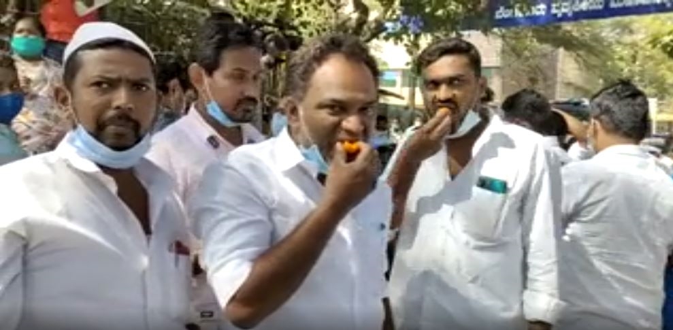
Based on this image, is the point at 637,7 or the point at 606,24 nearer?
the point at 637,7

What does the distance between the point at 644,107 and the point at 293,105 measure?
7.21ft

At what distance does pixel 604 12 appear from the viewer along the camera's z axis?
1177cm

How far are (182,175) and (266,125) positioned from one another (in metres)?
3.64

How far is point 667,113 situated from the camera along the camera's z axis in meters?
36.2

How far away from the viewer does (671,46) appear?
10562 mm

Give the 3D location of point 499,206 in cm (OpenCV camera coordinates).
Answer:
(53, 13, 310)

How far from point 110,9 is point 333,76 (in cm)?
950

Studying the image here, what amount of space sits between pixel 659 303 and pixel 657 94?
4084cm

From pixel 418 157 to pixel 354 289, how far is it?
979 millimetres

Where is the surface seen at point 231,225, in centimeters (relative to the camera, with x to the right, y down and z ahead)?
(-23, 13, 212)

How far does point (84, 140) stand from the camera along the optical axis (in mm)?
2195

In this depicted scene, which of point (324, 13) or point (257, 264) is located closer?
point (257, 264)

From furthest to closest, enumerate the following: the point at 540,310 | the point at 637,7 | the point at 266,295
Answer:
the point at 637,7
the point at 540,310
the point at 266,295

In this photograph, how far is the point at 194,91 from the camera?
3.79m

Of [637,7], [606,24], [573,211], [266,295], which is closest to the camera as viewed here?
[266,295]

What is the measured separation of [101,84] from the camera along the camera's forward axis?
2.23m

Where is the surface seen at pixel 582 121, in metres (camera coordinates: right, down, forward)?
(2.16, -0.38, 8.39)

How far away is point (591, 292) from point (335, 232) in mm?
1866

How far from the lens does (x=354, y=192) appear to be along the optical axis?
2029 mm

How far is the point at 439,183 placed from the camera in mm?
3234

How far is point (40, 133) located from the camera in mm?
3787

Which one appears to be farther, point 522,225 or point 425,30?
point 425,30
